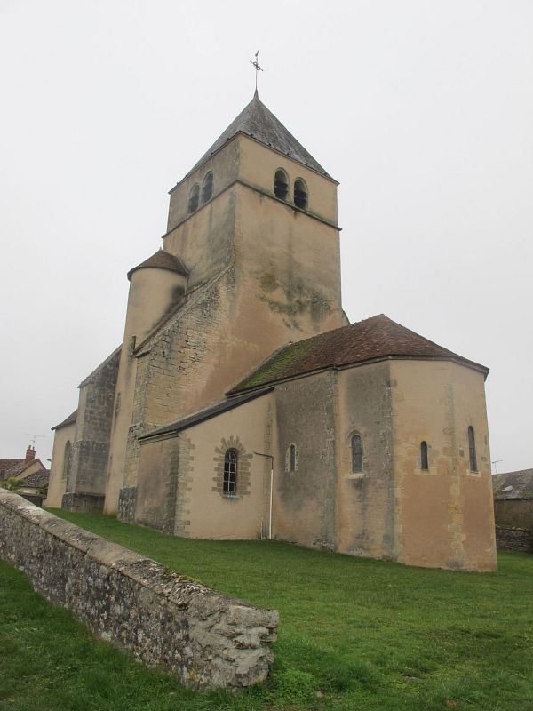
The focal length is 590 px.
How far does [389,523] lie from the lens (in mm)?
15906

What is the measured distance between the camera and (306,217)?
89.3 feet

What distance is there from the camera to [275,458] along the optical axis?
19.7 m

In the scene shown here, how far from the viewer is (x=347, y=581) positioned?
11578mm

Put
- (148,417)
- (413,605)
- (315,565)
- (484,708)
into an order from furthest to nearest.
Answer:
(148,417) > (315,565) > (413,605) > (484,708)

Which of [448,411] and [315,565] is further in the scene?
[448,411]

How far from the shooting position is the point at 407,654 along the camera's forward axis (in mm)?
6395

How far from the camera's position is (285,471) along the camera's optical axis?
19.2 m

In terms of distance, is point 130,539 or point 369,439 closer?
point 130,539

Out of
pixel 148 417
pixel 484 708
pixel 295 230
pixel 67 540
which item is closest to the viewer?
pixel 484 708

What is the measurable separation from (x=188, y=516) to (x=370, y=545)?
17.3ft

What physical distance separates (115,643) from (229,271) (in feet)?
59.9

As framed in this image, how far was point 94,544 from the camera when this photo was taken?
7.47m

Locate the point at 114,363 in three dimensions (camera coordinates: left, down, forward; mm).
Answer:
(6318, 313, 24438)

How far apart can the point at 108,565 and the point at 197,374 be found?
49.2ft

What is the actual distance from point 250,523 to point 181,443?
11.8 ft

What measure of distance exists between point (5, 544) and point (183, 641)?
653cm

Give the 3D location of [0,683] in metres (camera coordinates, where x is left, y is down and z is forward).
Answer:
(2.52, 3.10, 5.59)

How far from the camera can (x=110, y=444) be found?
23.0m

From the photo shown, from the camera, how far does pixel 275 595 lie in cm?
920

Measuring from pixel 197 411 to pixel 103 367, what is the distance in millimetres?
5193

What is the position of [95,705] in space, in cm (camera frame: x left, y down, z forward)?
(149, 305, 514)
